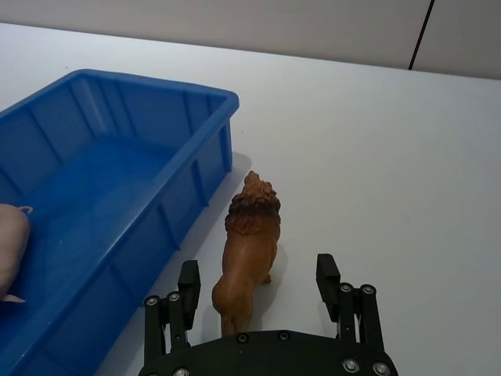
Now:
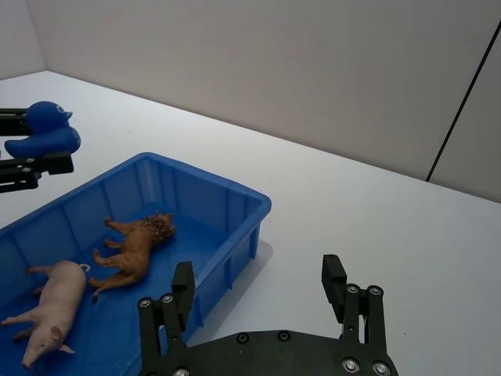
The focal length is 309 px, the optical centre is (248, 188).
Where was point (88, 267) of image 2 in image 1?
[30, 209]
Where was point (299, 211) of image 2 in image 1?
[275, 118]
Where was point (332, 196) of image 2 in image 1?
[310, 98]
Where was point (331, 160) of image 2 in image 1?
[304, 64]
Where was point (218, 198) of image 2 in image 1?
[177, 108]
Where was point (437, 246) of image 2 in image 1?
[431, 130]
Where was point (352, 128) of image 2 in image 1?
[323, 21]
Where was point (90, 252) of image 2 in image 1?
[32, 193]
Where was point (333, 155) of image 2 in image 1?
[306, 58]
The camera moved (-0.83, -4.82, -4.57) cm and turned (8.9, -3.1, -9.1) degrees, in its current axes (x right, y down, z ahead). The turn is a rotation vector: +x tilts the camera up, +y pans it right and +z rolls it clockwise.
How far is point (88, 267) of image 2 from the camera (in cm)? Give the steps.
Same point in image 1: (30, 209)
Lens distortion: small
Without the rotation = (30, 209) rotated by (-8.9, 3.1, 9.1) degrees = (47, 223)
Shift in y = 223 − 267 = -44 px
Pixels from centre = 223 − 188 = 35 px
Depth = (focal length × move down − pixels from centre × move ahead) / shift = (309 × (-4.82) − 35 × (-4.57)) / (-44) = (-1489.38 − (-159.95)) / (-44) = -1329.43 / (-44) = 30.2 cm
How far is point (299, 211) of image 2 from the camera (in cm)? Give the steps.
Same point in image 1: (275, 118)
Lens distortion: small
Without the rotation = (275, 118) rotated by (-8.9, 3.1, 9.1) degrees = (298, 173)
Shift in y = 173 − 211 = -38 px
Pixels from centre = 173 − 188 = -15 px
Depth = (focal length × move down − pixels from centre × move ahead) / shift = (309 × (-4.82) − (-15) × (-4.57)) / (-38) = (-1489.38 − 68.55) / (-38) = -1557.93 / (-38) = 41.0 cm
